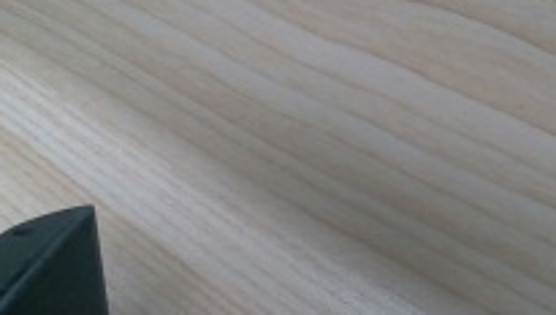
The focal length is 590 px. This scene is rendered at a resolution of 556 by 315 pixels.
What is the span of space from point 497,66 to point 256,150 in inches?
1.49

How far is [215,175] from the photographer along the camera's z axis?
8.1cm

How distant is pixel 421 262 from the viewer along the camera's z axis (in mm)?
72

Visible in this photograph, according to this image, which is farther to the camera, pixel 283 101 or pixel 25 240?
pixel 283 101

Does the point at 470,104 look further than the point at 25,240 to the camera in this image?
Yes

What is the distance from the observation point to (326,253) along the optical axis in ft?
0.243

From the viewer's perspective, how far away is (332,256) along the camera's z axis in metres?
0.074

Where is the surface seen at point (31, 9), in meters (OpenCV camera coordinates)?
(-0.039, -0.023, 0.099)

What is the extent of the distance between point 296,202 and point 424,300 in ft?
0.068

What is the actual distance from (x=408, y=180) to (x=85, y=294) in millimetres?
42

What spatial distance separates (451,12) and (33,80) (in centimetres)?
6.4

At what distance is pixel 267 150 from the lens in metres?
0.082

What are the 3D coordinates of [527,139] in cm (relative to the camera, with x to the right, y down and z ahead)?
(3.5, -0.2, 7.9)

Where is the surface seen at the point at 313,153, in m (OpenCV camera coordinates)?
(0.005, 0.000, 0.081)

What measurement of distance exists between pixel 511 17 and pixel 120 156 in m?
0.062

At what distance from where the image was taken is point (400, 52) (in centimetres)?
8.9

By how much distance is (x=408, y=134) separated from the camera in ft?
0.267

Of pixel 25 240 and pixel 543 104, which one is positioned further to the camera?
pixel 543 104

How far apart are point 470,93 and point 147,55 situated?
49mm

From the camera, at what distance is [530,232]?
0.073m

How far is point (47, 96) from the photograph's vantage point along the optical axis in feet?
0.295
